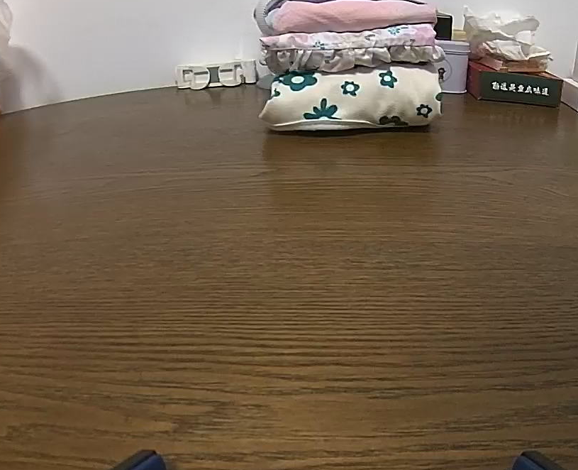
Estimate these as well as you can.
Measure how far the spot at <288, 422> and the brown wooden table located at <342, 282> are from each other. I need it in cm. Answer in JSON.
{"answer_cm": 8.4}
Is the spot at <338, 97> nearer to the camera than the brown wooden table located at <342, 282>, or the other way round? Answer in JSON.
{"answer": "brown wooden table located at <342, 282>"}
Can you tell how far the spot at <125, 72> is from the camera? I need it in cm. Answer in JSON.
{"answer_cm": 66.2}
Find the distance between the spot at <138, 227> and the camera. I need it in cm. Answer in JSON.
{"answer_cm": 29.5}
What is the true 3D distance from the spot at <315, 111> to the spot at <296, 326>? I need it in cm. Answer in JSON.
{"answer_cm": 24.4}
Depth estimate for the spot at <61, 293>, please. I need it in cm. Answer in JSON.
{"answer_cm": 24.0}
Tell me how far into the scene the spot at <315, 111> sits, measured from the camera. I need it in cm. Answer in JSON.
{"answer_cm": 40.9}
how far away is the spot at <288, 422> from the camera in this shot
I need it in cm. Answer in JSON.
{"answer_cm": 16.2}
